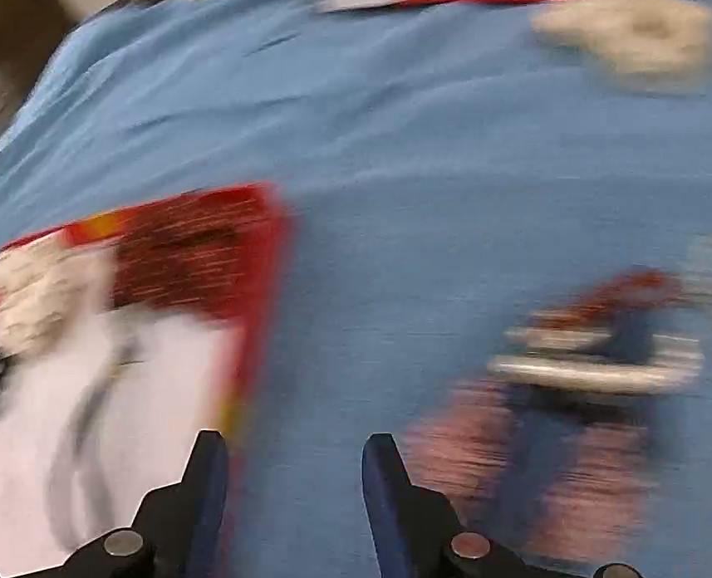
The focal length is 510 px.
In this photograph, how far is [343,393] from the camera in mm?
225

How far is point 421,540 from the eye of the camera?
0.08 meters

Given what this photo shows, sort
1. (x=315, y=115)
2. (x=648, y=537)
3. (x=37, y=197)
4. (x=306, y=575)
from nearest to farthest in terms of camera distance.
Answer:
(x=648, y=537) < (x=306, y=575) < (x=315, y=115) < (x=37, y=197)

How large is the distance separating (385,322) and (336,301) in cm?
2.9

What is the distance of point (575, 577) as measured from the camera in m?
0.07

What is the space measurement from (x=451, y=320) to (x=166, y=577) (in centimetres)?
17.7

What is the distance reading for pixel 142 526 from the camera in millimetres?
79

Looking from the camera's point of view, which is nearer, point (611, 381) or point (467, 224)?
point (611, 381)

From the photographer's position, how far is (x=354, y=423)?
216 millimetres

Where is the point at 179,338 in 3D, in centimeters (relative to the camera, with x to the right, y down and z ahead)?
(-9.4, 2.6, 26.0)

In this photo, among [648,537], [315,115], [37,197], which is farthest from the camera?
[37,197]

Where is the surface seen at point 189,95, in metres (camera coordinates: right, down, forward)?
(-0.147, -0.178, 0.423)

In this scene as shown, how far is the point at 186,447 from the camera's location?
0.733 feet

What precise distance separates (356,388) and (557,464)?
98mm

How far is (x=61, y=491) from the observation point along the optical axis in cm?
22.9

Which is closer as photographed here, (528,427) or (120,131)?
(528,427)

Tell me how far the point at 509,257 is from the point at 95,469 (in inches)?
9.23

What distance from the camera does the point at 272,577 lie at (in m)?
0.19

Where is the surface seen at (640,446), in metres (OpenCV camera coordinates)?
(0.106, 0.055, 0.161)

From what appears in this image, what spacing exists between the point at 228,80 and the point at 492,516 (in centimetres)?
39.7

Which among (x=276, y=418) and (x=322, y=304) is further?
(x=322, y=304)

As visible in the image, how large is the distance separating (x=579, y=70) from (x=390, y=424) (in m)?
0.25

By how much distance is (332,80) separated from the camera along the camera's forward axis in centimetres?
35.8
